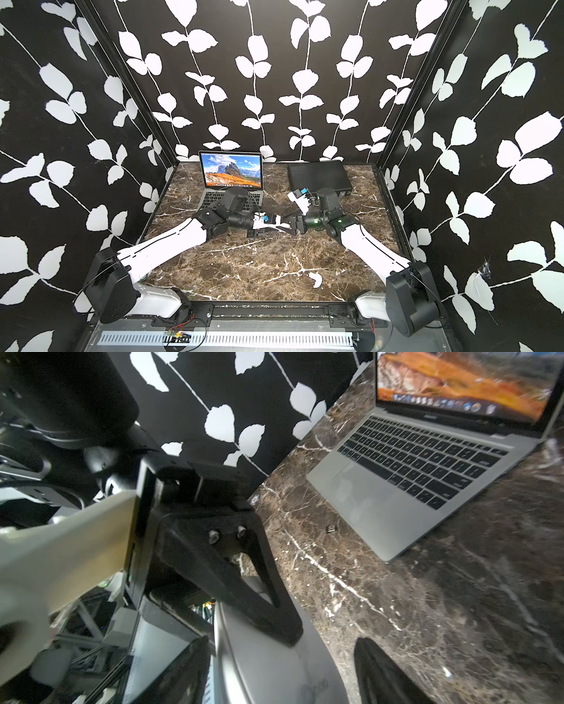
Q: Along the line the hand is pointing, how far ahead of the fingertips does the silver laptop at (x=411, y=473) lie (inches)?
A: approximately 10.3 inches
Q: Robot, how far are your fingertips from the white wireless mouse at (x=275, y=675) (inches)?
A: approximately 0.5 inches
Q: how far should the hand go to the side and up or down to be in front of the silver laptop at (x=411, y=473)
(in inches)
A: right: 8.3 inches / up: 1.0 inches
